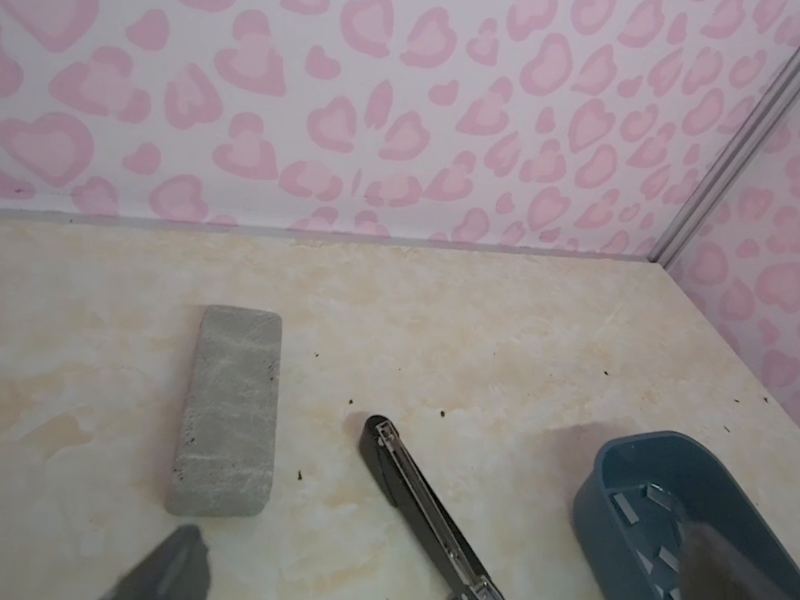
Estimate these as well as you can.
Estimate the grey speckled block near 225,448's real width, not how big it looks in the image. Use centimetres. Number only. 6.5
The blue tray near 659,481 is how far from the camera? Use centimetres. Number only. 53.3
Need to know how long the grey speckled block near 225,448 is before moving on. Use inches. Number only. 6.2
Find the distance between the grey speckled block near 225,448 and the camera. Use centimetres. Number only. 37.1
